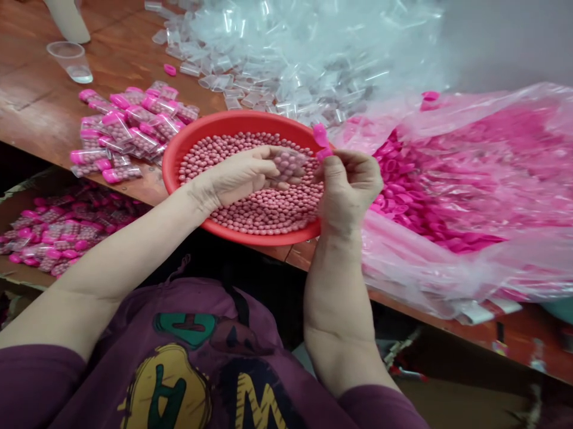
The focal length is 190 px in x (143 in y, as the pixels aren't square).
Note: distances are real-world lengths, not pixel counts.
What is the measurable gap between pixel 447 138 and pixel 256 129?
1.392 ft

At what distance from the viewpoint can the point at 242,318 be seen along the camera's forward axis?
322 mm

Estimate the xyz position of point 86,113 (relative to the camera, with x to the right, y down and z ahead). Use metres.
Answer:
(-0.427, -0.303, 0.289)

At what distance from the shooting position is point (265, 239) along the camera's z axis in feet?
0.93

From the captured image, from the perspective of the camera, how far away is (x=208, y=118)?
0.959 feet

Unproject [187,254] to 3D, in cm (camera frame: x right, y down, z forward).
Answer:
(-24.8, 14.1, 43.8)

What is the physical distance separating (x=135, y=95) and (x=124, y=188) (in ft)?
0.84

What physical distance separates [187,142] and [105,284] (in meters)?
0.30

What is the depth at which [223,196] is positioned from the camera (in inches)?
8.82

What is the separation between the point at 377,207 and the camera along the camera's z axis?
1.843 feet

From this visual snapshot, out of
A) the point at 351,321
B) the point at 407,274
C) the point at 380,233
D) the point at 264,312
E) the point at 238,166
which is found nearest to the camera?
the point at 238,166

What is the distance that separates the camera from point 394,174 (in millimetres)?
599

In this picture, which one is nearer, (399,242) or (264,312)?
(264,312)

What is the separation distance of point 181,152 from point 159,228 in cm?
20.1

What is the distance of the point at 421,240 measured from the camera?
0.51 m

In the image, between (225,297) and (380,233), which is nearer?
(225,297)

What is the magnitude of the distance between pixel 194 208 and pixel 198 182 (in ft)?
0.14

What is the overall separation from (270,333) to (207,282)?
165 millimetres

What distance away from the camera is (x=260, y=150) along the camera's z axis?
0.25 metres

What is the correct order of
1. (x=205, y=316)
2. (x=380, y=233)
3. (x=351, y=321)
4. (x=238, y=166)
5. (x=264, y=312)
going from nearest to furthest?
(x=238, y=166)
(x=205, y=316)
(x=351, y=321)
(x=264, y=312)
(x=380, y=233)

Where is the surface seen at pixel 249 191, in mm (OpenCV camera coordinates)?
(-51, -44, 266)

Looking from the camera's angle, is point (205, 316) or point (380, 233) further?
point (380, 233)

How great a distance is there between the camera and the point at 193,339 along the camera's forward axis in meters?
0.19
